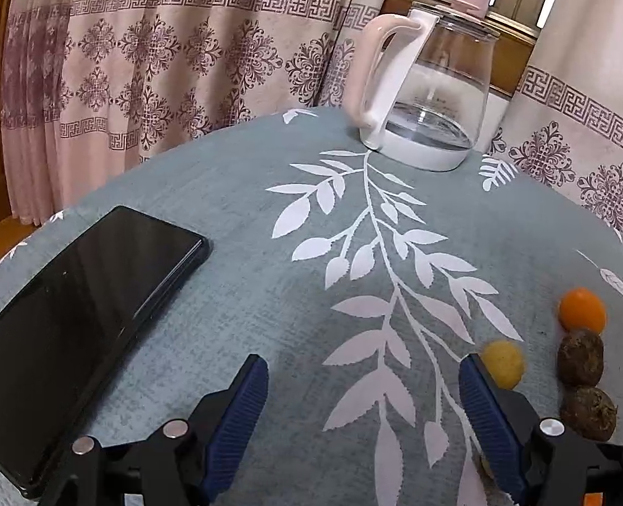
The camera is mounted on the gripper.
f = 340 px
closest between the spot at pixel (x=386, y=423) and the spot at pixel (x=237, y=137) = spot at pixel (x=386, y=423)
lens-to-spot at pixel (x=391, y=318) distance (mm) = 186
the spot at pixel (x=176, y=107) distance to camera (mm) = 678
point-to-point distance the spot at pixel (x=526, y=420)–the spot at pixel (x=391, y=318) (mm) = 119
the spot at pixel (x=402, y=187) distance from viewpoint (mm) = 311
